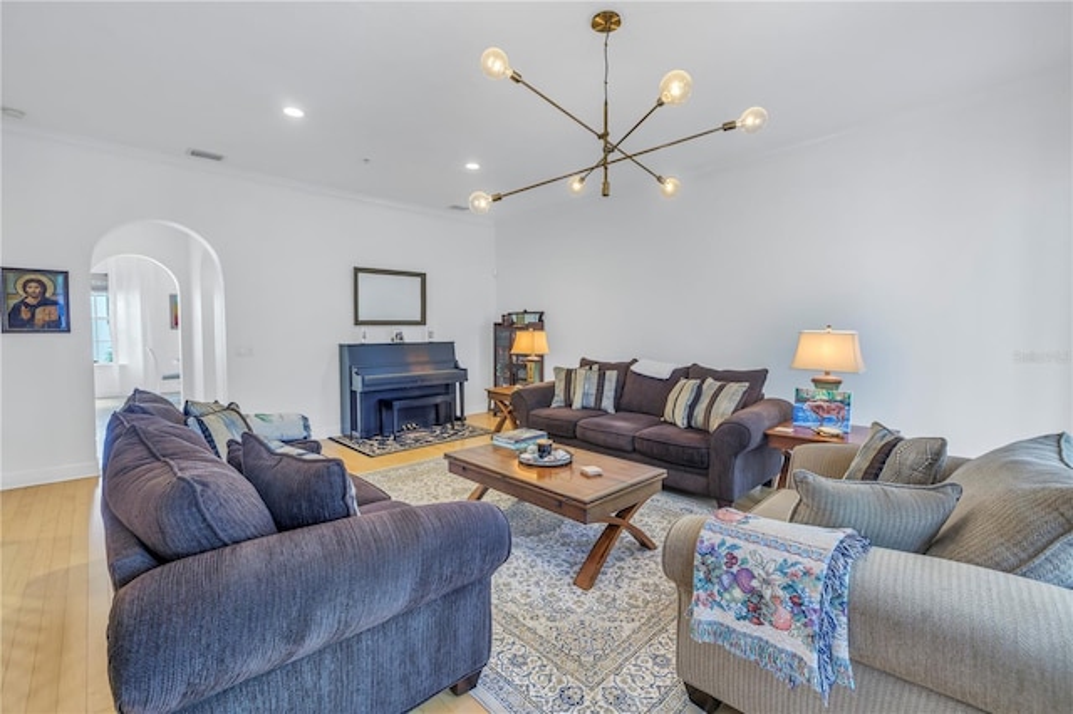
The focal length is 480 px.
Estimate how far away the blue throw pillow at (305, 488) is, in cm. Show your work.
Edges: (242, 474), (350, 475)
Actual span ≈ 32.3 cm
Span in the image = √((350 − 242)² + (475 − 474)²) = 108 px
Depth = focal length × actual span / span in the image = 480 × 32.3 / 108 = 143.6 cm
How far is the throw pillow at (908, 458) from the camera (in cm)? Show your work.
Edges: (885, 462), (946, 461)
Actual span ≈ 21.7 cm
Span in the image = √((946 − 885)² + (462 − 461)²) = 61 px
Depth = focal length × actual span / span in the image = 480 × 21.7 / 61 = 170.8 cm
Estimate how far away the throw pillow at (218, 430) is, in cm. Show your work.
Edges: (187, 416), (226, 460)
Actual span ≈ 30.8 cm
Span in the image = √((226 − 187)² + (460 − 416)²) = 59 px
Depth = focal length × actual span / span in the image = 480 × 30.8 / 59 = 250.6 cm
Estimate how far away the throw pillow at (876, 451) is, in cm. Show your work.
Edges: (881, 423), (850, 480)
Actual span ≈ 25.9 cm
Span in the image = √((881 − 850)² + (480 − 423)²) = 65 px
Depth = focal length × actual span / span in the image = 480 × 25.9 / 65 = 191.3 cm
